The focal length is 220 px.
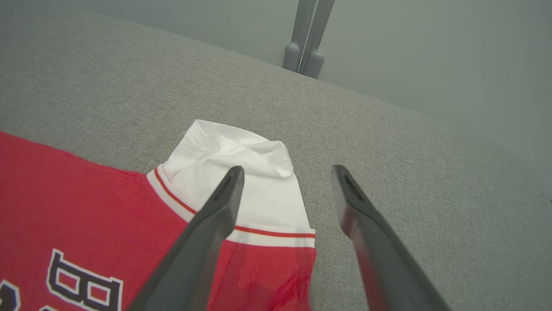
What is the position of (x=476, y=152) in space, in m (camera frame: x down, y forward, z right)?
(-0.005, 0.314, 0.298)

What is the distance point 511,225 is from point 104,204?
1.465ft

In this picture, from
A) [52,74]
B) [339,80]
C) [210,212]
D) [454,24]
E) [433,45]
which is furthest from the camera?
[339,80]

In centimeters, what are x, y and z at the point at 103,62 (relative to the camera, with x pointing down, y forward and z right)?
(-11.8, 27.4, -21.9)

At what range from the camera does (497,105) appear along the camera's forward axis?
52.5 cm

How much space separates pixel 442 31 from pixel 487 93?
0.689 ft

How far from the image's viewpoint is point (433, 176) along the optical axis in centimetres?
26.9

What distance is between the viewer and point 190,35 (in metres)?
0.626

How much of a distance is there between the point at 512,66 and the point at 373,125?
0.437m

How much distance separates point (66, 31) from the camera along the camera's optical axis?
297mm

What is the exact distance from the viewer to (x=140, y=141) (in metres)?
0.225

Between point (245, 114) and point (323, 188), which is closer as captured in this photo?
point (323, 188)

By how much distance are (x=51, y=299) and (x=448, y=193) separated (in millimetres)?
396

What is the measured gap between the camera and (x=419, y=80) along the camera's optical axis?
545 millimetres

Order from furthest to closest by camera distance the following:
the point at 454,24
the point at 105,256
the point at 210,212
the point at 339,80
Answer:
the point at 339,80 > the point at 454,24 > the point at 105,256 > the point at 210,212

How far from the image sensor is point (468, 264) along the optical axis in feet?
0.721

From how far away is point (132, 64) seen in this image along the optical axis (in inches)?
11.04

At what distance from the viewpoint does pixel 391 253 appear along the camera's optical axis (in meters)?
0.066

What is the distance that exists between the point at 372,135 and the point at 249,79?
18.5cm

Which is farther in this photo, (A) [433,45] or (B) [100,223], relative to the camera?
(A) [433,45]

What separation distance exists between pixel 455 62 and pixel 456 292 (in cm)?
50.6

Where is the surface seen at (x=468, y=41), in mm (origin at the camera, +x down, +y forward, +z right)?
(-243, 443, 410)

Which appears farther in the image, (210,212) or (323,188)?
(323,188)
